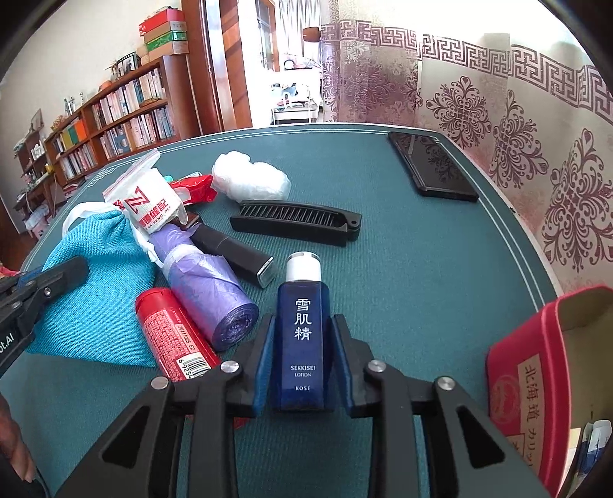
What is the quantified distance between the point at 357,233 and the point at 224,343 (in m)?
0.117

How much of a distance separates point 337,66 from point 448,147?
277 millimetres

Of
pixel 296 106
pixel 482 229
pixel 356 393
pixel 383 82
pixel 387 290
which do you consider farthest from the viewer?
pixel 296 106

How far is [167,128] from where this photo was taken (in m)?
1.059

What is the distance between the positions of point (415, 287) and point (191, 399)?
14.1 centimetres

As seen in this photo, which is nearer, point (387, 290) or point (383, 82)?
point (387, 290)

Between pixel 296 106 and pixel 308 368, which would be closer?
pixel 308 368

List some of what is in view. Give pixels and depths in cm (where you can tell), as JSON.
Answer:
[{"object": "red box", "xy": [536, 368]}, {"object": "blue lotion bottle", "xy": [303, 337], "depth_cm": 10.5}]

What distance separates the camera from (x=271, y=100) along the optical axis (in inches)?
99.61

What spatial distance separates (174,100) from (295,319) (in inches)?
54.84

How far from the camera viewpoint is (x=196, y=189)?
19.0 cm

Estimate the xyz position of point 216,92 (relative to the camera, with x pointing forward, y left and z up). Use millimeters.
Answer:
(1066, 511, 1014)

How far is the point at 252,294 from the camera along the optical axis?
0.491ft

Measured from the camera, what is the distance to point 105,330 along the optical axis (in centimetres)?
10.6

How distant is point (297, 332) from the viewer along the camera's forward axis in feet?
0.350

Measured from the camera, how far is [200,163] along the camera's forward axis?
0.962 feet

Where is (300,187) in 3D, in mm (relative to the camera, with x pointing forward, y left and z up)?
(226, 2, 74)

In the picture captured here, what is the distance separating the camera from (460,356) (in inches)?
4.30
